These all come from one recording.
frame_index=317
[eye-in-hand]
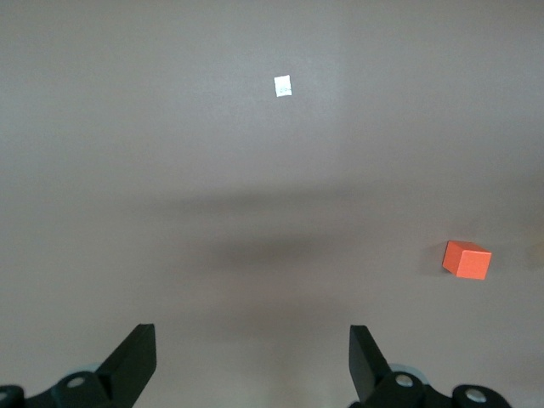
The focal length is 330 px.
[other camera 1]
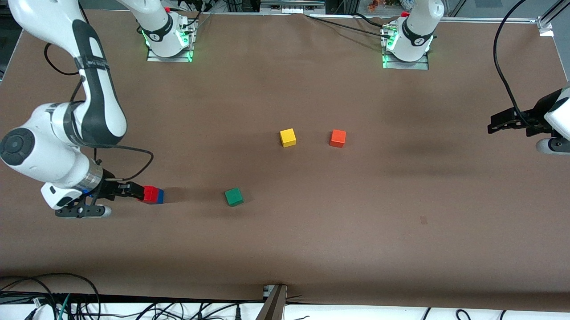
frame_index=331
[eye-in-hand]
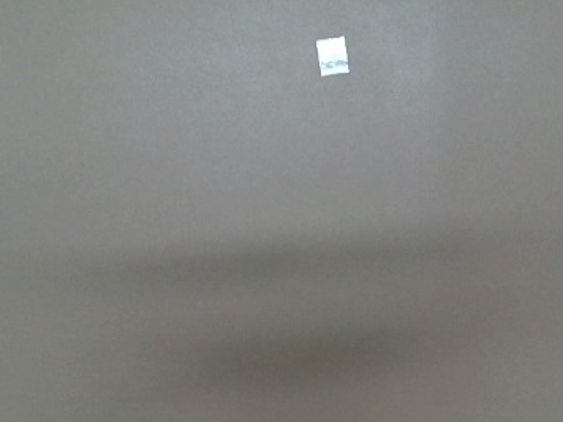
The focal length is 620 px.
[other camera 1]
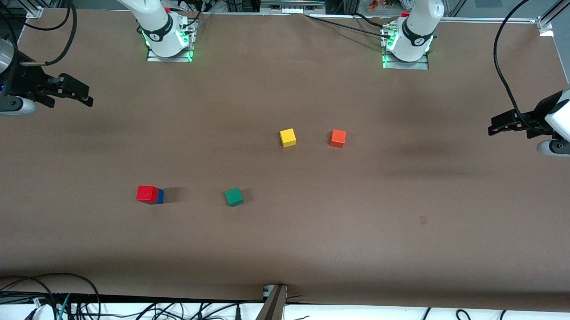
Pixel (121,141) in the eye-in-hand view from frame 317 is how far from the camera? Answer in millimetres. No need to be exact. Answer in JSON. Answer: {"value_mm": 530}
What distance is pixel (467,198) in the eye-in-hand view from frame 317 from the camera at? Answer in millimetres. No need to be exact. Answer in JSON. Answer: {"value_mm": 566}
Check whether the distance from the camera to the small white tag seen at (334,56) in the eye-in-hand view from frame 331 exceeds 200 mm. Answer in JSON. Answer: {"value": true}
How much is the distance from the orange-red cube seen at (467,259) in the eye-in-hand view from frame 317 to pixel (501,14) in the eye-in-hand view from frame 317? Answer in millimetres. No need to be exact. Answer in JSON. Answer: {"value_mm": 384}
